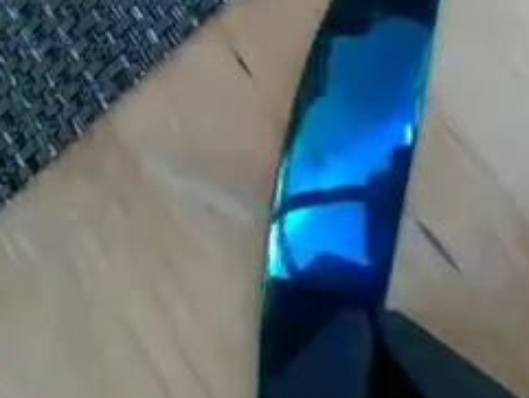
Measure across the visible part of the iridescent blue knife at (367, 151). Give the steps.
True size: about 2.1 cm
Edge pixels: (285, 134), (412, 161)
Size in pixels = sqrt((412 - 285)^2 + (161 - 134)^2) = 130 px
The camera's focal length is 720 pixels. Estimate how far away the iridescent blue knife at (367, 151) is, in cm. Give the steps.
Depth = focal length * true size / size in pixels = 720 * 2.1 / 130 = 11.6 cm
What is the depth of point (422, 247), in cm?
11.4
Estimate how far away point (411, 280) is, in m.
0.115
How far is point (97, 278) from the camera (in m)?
0.135
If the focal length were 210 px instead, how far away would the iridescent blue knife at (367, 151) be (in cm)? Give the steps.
Depth = focal length * true size / size in pixels = 210 * 2.1 / 130 = 3.4 cm
